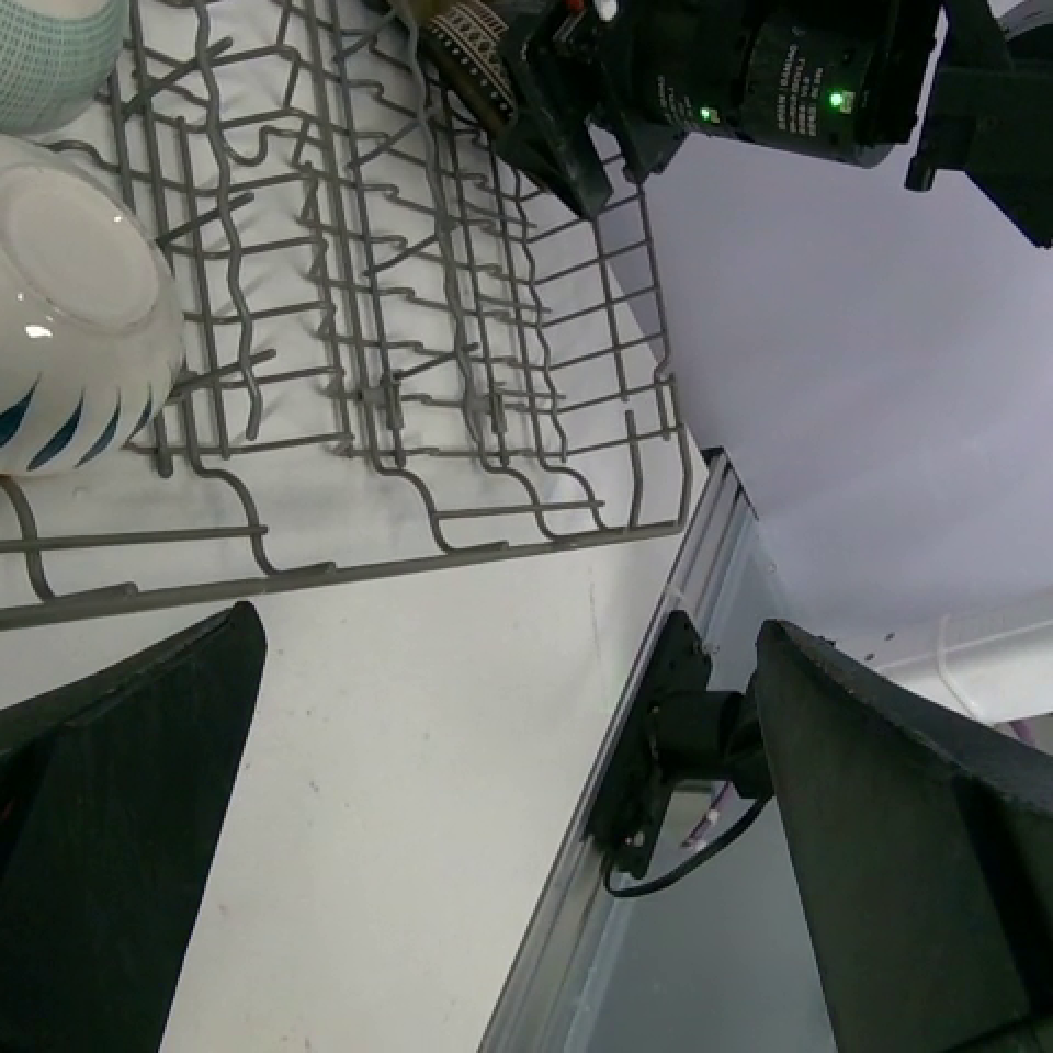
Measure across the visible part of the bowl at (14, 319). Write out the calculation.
Physical span ≈ 10.3 cm
Edges: (13, 139), (13, 474)
Span in pixels = 474 - 139 = 335 px
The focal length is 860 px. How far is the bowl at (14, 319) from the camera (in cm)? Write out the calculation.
Distance = focal length × physical span / span in pixels = 860 × 10.3 / 335 = 26.4 cm
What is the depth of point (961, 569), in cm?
79.3
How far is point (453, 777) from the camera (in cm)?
46.3
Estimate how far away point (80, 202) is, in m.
0.27
